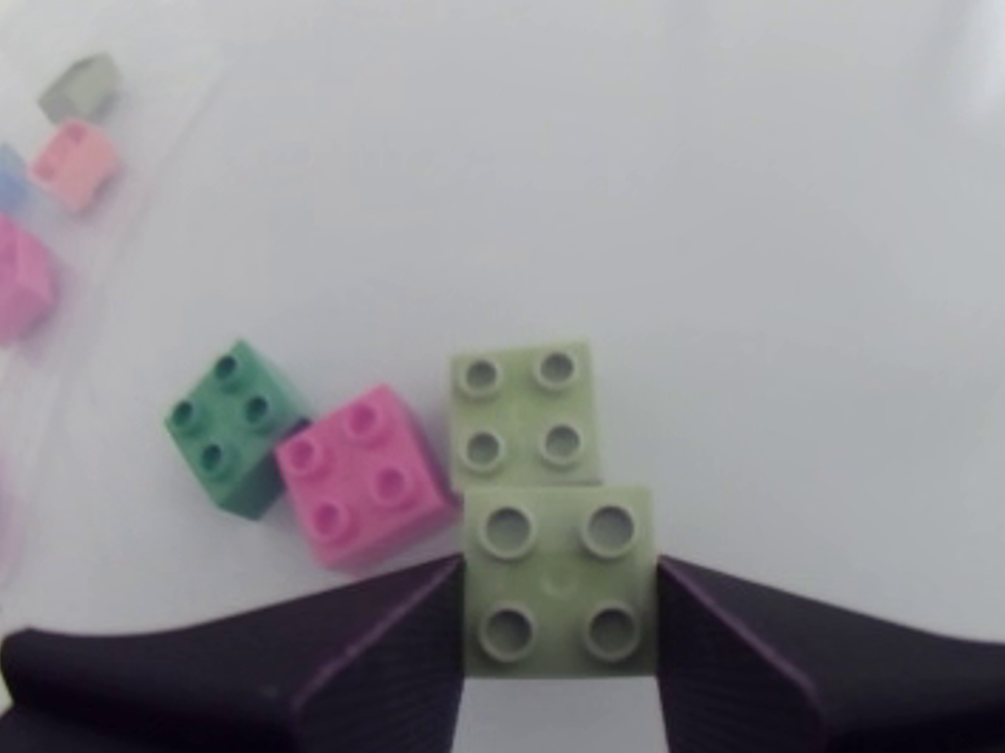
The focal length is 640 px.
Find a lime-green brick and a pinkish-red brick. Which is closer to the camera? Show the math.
Lime-green brick: pixel (561, 567), depth: about 10.1 cm
Pinkish-red brick: pixel (369, 471), depth: about 13.1 cm
Depths: 10.1 < 13.1
Closer: lime-green brick
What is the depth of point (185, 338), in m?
0.17
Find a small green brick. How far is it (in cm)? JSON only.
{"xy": [239, 423], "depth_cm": 13.9}
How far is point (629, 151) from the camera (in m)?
0.18
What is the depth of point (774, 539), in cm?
13.7
